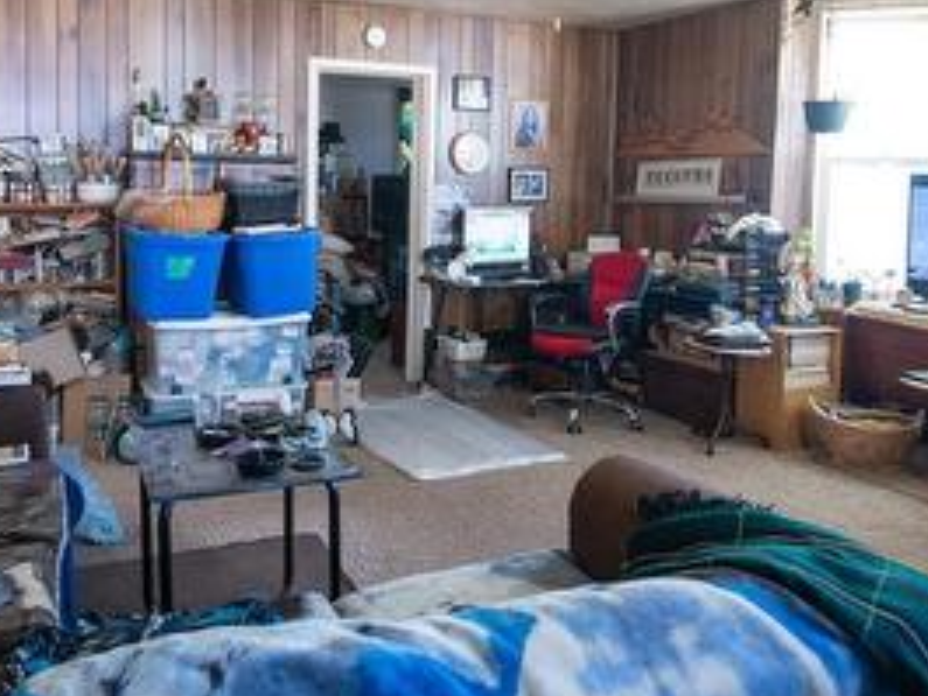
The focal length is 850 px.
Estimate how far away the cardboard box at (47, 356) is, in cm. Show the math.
Edge pixels: (41, 331), (63, 387)
Actual size ≈ 27.6 cm
Size in pixels = sqrt((63 - 41)^2 + (387 - 331)^2) = 60 px
Depth = focal length * actual size / size in pixels = 850 * 27.6 / 60 = 391.0 cm
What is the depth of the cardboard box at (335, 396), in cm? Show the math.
Edge pixels: (307, 397), (363, 400)
Actual size ≈ 30.3 cm
Size in pixels = sqrt((363 - 307)^2 + (400 - 397)^2) = 56 px
Depth = focal length * actual size / size in pixels = 850 * 30.3 / 56 = 459.9 cm
